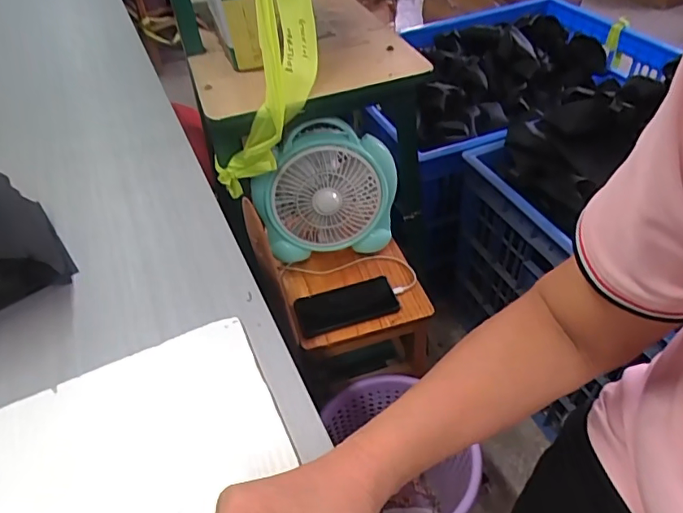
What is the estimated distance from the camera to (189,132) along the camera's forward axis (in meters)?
1.43

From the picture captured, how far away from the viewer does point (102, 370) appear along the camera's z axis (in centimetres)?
40.2

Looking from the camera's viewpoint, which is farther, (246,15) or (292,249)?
(292,249)

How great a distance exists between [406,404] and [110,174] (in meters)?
0.47

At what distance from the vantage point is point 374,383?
35.17 inches

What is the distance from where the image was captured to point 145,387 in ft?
1.28

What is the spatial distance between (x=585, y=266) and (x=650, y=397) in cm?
12.9

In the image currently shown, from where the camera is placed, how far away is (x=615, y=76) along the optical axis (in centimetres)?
142.4

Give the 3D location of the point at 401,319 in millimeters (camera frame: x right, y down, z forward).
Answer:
(97, 102, 808)

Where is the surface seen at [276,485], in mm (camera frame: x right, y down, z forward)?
(-35, 123, 268)

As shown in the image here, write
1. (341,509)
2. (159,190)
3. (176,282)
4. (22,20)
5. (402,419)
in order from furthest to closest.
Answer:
(22,20) > (159,190) > (176,282) > (402,419) > (341,509)

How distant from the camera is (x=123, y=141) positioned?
0.66 metres

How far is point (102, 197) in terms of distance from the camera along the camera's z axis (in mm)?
582

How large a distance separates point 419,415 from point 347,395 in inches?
23.01

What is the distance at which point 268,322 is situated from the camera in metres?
0.44

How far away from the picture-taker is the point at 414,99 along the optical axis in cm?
117.8

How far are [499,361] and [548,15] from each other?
1537 mm

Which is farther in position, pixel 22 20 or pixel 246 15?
pixel 22 20

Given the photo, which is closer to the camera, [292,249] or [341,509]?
[341,509]

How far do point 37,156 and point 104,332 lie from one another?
368mm

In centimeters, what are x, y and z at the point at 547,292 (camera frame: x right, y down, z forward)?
(15.6, 2.7, 37.7)

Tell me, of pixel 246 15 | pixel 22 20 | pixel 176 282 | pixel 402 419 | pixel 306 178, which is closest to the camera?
pixel 402 419

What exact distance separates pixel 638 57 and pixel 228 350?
4.647 ft
